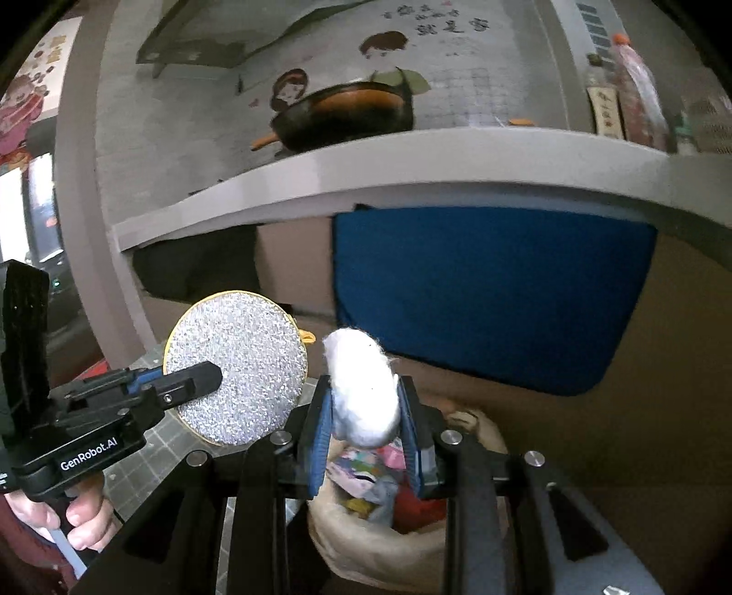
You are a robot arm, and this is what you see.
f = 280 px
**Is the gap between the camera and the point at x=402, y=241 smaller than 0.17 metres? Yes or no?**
No

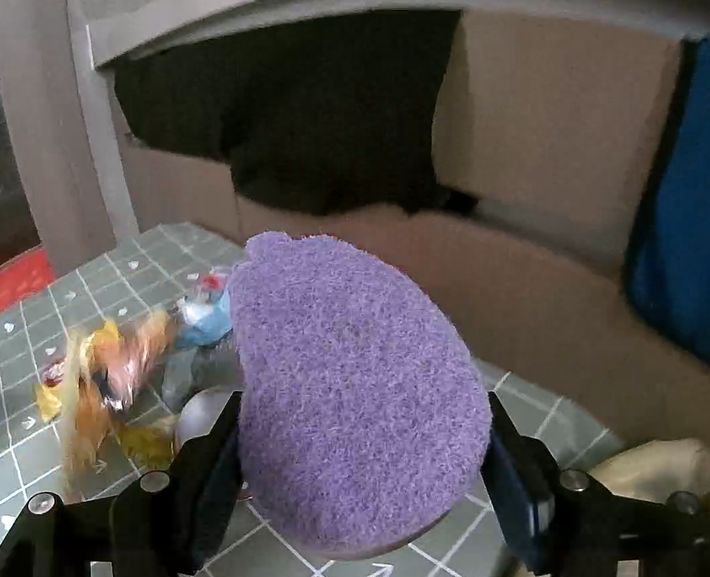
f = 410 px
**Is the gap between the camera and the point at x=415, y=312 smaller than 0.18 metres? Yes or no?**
Yes

